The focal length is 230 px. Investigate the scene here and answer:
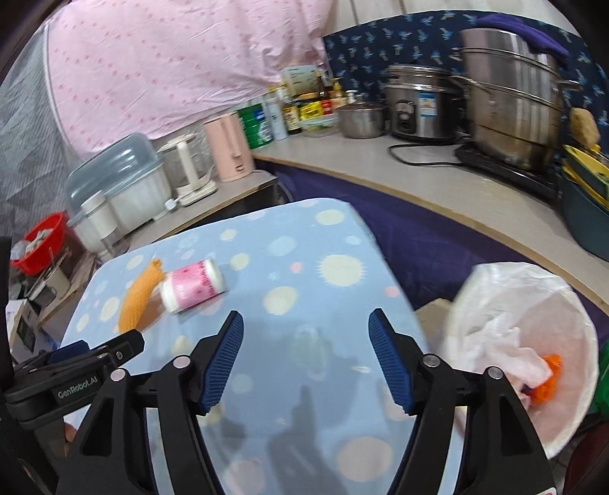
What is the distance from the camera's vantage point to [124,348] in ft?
0.381

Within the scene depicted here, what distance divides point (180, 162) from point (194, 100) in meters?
0.317

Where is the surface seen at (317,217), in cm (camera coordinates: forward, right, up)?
(43.4, 2.1, 7.2)

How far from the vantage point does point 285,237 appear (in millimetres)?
397

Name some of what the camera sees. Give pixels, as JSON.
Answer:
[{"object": "lined bin", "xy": [571, 305]}]

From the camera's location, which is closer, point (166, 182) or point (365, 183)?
point (365, 183)

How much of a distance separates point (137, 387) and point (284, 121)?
105.7 centimetres

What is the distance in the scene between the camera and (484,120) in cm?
33.6

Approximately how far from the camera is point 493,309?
263 mm

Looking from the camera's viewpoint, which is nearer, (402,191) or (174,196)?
(402,191)

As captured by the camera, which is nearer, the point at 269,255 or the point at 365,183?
the point at 269,255

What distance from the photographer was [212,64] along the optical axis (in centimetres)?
66.9

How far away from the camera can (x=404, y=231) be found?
1.779 feet

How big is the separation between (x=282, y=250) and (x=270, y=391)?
0.218 meters

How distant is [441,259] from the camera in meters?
0.487

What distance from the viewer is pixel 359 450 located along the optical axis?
0.499ft

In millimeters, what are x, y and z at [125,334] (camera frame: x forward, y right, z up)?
(127, -132, -57)

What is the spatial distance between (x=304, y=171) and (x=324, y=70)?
2.544 ft
